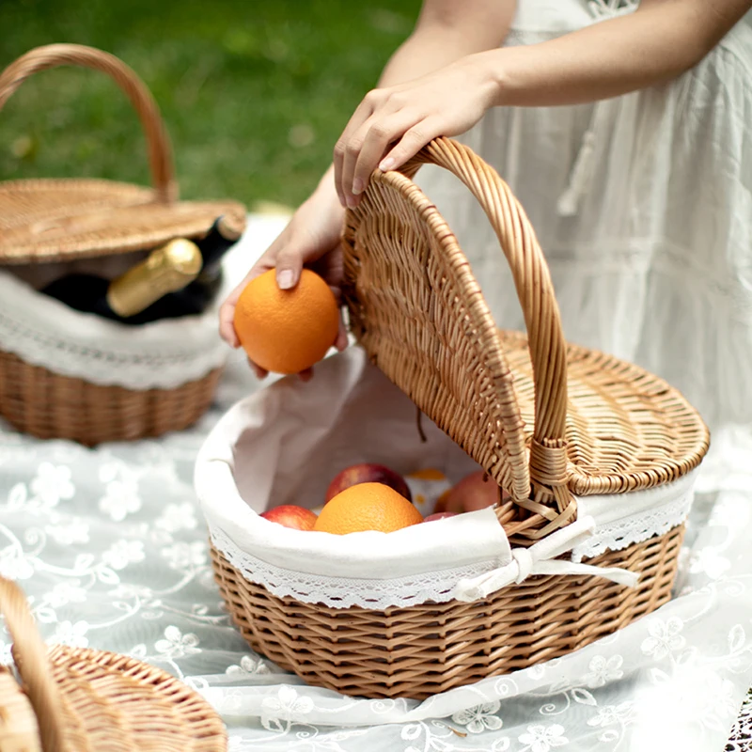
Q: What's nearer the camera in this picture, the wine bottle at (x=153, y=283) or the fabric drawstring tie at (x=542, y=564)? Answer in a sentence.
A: The fabric drawstring tie sits closer.
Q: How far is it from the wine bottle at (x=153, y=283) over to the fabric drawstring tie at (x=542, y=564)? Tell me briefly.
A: Just about 54.0 centimetres.
